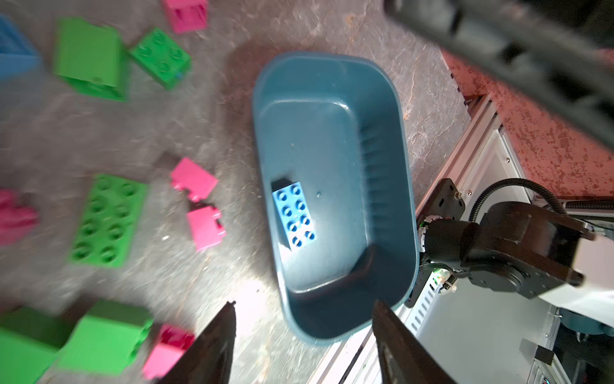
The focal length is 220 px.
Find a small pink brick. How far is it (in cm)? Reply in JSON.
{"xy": [190, 178], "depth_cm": 17.9}
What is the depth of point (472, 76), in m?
0.429
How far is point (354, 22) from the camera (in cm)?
29.3
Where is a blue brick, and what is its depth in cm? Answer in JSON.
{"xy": [288, 197], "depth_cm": 22.4}
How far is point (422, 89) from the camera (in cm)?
35.0
